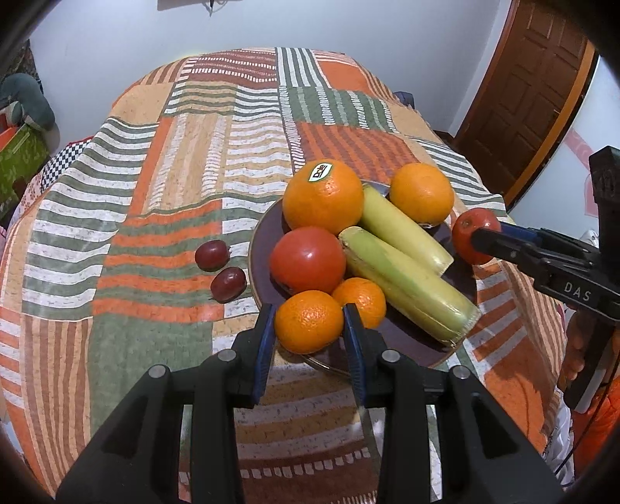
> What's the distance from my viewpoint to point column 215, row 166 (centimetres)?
23.2 centimetres
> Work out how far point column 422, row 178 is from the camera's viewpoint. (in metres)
0.187 metres
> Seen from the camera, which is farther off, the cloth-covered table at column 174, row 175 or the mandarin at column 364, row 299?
the cloth-covered table
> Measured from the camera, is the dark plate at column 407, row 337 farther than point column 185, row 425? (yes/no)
yes
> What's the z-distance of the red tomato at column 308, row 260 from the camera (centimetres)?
13.9 centimetres
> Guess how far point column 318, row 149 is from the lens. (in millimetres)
285 millimetres
